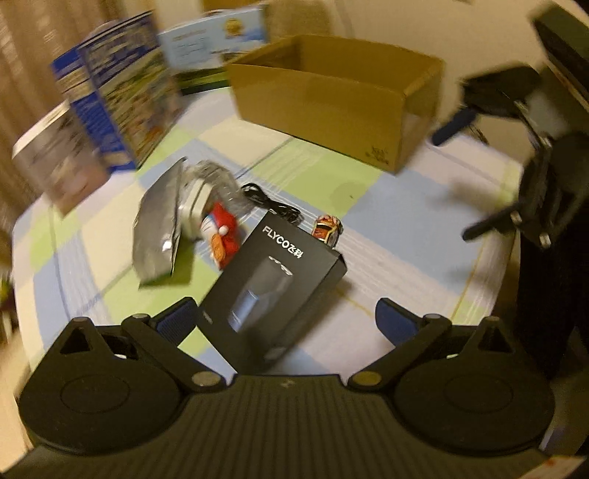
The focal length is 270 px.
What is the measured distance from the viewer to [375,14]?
715mm

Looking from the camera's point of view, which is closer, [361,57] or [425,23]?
[361,57]

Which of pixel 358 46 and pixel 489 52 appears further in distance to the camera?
pixel 489 52

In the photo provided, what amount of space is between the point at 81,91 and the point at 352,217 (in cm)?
49.3

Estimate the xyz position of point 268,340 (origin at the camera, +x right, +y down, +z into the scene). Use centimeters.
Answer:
(-1.5, 8.5, 20.7)

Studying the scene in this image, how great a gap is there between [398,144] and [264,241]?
227 millimetres

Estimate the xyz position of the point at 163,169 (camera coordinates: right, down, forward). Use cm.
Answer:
(-23.0, -12.0, 46.7)

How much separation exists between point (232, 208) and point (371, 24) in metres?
0.925

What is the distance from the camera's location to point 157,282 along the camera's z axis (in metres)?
0.322

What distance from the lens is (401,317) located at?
10.6 cm

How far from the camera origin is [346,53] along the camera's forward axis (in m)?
0.476

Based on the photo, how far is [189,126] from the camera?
55.0 cm

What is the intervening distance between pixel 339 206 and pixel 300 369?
207 millimetres

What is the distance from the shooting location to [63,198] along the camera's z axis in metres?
0.416

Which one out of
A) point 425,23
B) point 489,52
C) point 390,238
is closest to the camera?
point 390,238

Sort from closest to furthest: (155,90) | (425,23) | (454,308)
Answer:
(454,308) < (155,90) < (425,23)

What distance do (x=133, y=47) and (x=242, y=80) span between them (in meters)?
0.240

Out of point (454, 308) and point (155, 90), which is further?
point (155, 90)

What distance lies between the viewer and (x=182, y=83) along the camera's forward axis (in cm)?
64.2

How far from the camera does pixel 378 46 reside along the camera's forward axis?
416 millimetres

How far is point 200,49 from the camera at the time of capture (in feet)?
1.848

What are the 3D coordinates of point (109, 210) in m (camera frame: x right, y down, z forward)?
(-0.322, -0.042, 0.424)

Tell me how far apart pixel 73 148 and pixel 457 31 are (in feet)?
3.523
